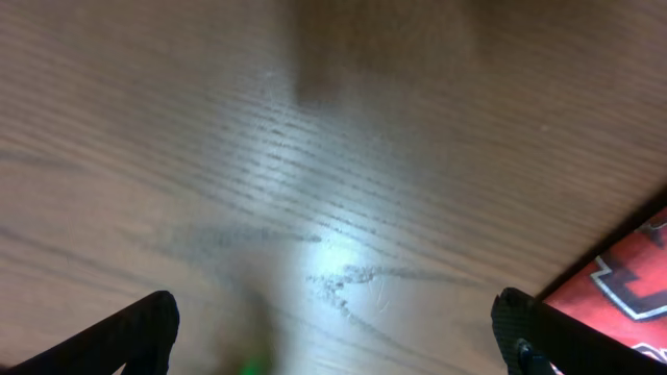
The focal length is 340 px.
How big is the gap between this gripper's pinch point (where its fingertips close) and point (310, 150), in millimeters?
102

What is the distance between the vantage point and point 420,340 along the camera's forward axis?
0.769 ft

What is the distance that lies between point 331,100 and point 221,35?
0.060 meters

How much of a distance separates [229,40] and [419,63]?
3.55 inches

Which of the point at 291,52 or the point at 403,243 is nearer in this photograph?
the point at 291,52

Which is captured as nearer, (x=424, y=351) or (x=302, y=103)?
(x=302, y=103)

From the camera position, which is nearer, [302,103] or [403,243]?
[302,103]

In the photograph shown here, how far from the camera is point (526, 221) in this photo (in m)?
0.191

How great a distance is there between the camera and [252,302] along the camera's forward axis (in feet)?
0.747

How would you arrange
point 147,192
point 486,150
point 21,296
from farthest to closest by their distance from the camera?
point 21,296, point 147,192, point 486,150

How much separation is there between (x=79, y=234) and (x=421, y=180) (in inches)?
8.38

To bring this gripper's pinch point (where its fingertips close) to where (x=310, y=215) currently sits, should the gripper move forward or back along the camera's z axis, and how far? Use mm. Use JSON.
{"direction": "forward", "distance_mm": 102}

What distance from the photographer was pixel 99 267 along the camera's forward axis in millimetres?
222

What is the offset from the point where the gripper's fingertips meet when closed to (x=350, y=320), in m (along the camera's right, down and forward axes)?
(0.011, 0.056, 0.135)

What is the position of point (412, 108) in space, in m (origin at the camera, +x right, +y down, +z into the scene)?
(0.038, -0.040, 0.168)

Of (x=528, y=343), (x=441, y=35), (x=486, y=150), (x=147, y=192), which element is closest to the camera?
(x=528, y=343)

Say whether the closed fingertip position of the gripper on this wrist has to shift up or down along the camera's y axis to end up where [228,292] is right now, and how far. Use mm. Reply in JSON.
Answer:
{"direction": "down", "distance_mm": 36}

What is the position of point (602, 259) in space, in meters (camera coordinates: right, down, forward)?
(0.150, 0.040, 0.188)

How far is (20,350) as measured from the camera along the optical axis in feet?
0.857

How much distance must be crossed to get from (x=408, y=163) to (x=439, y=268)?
7.3 centimetres

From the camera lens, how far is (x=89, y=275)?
0.225 meters

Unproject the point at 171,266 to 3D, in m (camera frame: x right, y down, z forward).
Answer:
(-0.107, 0.050, 0.218)

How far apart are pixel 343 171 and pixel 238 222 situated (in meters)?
0.071

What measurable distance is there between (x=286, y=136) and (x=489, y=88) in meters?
0.104

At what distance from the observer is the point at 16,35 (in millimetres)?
163

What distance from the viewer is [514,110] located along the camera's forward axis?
16.6 cm

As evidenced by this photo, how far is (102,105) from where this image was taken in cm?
17.5
